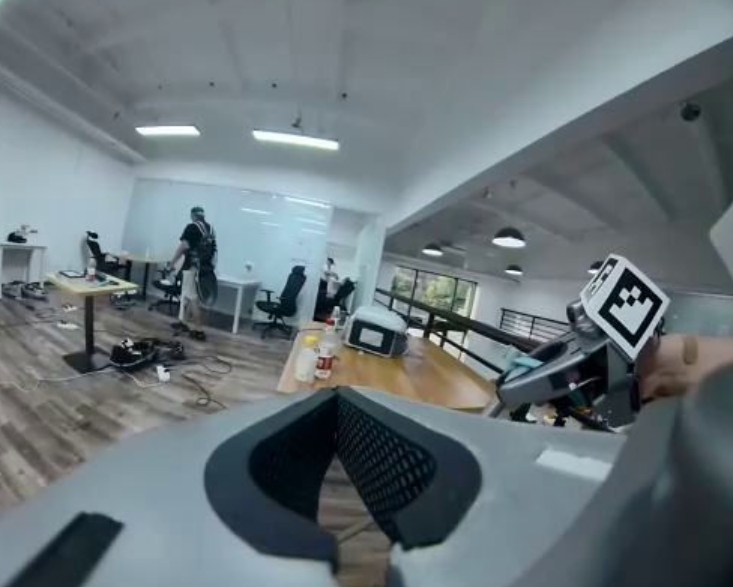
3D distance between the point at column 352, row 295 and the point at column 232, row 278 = 113.3 in
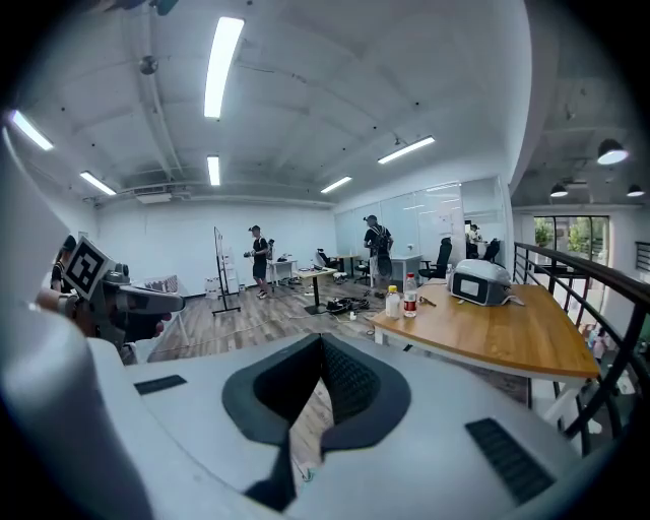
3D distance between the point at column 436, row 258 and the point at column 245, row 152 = 212.3 in
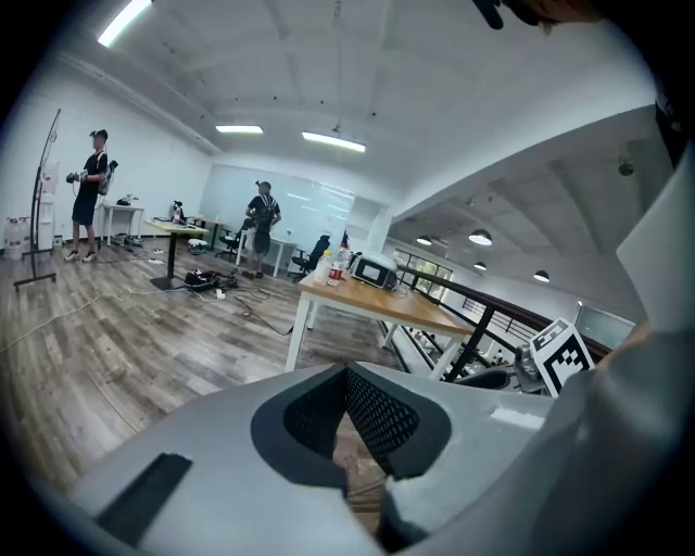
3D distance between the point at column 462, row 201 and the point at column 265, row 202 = 187.6 in
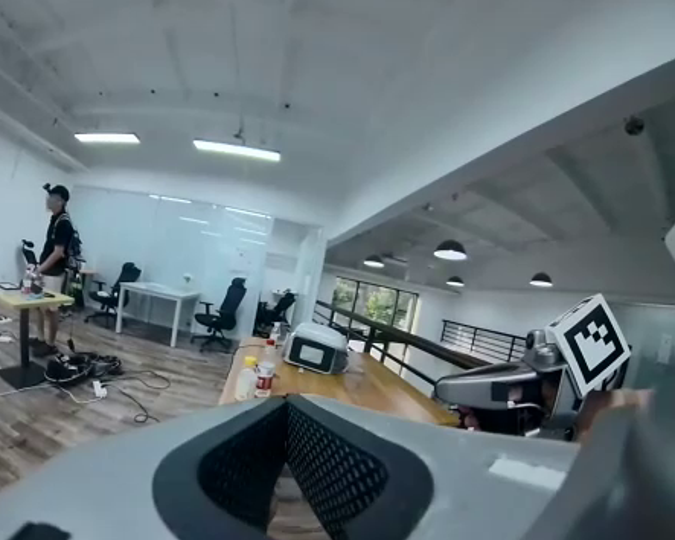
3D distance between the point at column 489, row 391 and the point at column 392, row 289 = 306.2 in
